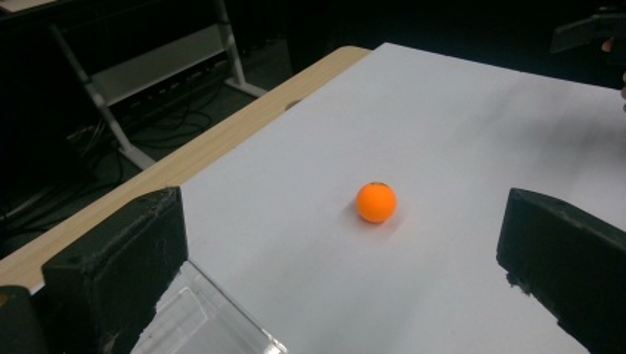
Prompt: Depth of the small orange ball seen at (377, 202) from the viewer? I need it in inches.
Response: approx. 12 inches

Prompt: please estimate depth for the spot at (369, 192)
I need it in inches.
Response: approx. 12 inches

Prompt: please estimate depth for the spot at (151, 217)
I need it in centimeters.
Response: approx. 7 centimeters

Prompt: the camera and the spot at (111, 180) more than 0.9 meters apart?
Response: yes

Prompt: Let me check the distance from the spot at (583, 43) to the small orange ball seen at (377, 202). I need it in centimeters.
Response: approx. 27 centimeters

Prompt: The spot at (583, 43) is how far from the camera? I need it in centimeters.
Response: approx. 33 centimeters

